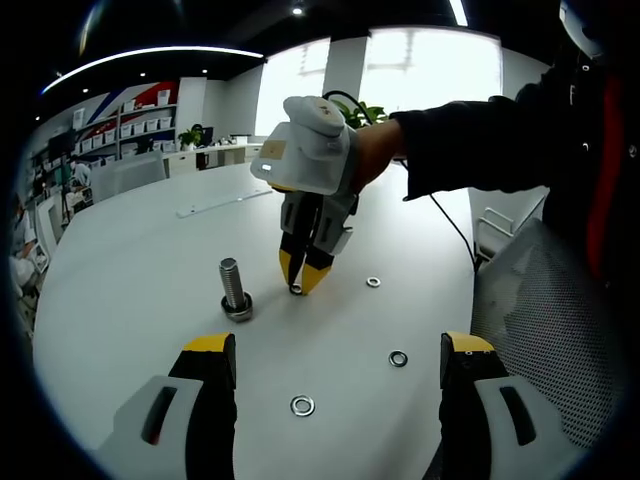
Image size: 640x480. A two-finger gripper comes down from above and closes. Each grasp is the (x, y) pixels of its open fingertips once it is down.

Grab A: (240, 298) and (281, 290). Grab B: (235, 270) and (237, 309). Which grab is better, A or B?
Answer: B

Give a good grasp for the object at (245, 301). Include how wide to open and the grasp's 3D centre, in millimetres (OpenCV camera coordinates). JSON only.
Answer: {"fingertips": [[214, 294], [253, 286]], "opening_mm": 41, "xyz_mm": [-97, 44, 186]}

